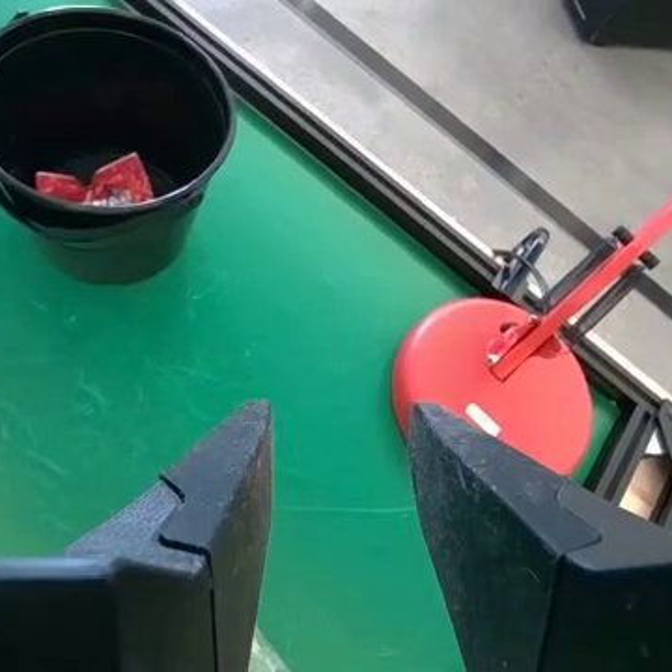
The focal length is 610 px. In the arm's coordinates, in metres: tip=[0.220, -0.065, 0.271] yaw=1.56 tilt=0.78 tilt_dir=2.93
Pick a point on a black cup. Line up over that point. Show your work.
Black cup: pixel (94, 139)
Spot straight below the gripper: (228, 541)
Error right in the picture ≈ -0.110 m
Error up in the picture ≈ 0.271 m
Picture right, in the arm's axes = (cos(yaw), sin(yaw)) = (cos(1.56), sin(1.56)) = (0.011, 1.000)
Picture up, in the arm's axes = (-sin(yaw), cos(yaw)) = (-1.000, 0.011)
Move = error right × picture right + error up × picture up = -0.110 × (0.011, 1.000) + 0.271 × (-1.000, 0.011) = (-0.272, -0.107) m
New position = tip + move = (0.220, -0.065) + (-0.272, -0.107) = (-0.052, -0.172) m
Length of the move = √((-0.272)² + (-0.107)²) = 0.292 m
Lined up before moving (within 0.02 m)? 0.292 ≥ 0.02, so no
